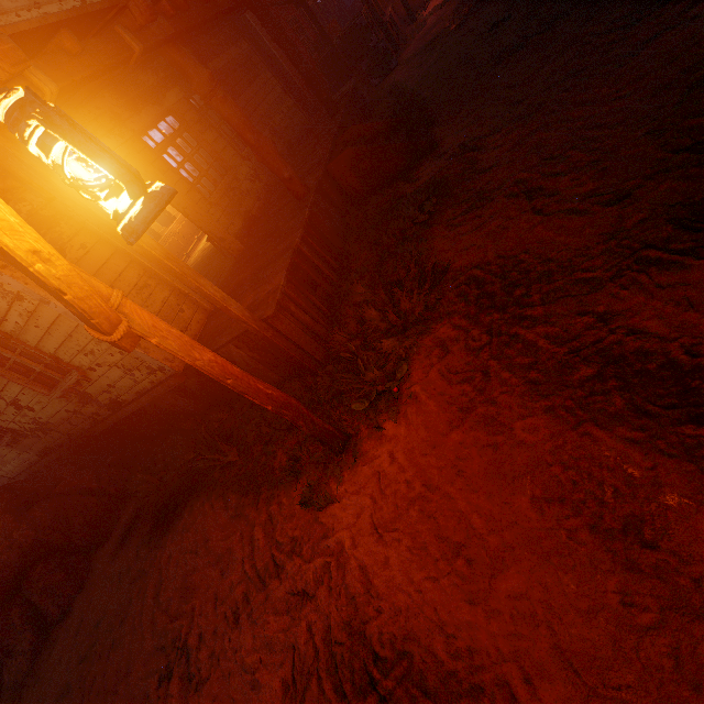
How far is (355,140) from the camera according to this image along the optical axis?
277 inches

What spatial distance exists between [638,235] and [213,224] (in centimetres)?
605

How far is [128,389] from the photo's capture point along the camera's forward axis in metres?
5.48

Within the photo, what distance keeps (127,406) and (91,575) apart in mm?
2736

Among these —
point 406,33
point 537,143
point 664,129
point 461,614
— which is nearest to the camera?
point 461,614

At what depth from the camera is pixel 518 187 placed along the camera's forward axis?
12.8 feet

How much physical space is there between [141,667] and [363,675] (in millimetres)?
2900

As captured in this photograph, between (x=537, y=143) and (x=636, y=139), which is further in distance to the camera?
(x=537, y=143)

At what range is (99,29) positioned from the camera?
139 inches

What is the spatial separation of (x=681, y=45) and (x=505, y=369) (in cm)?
383

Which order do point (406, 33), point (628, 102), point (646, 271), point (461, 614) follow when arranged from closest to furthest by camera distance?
point (461, 614)
point (646, 271)
point (628, 102)
point (406, 33)

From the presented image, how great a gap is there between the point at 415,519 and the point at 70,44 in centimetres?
470

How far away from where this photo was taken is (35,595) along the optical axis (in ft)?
17.9

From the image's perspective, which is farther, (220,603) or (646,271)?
(220,603)

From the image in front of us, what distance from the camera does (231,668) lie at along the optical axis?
2.88 m

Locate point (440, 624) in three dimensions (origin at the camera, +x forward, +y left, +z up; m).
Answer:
(2.10, -0.53, -1.62)

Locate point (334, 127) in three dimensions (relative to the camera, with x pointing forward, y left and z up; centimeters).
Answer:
(764, 37, 489)

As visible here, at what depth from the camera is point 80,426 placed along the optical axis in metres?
6.83

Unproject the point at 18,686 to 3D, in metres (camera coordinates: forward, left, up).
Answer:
(5.18, 4.91, -4.93)

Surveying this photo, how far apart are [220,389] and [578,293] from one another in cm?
455

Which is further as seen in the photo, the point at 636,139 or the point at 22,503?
the point at 22,503

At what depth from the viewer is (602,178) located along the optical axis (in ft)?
10.4

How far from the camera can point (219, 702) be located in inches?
110
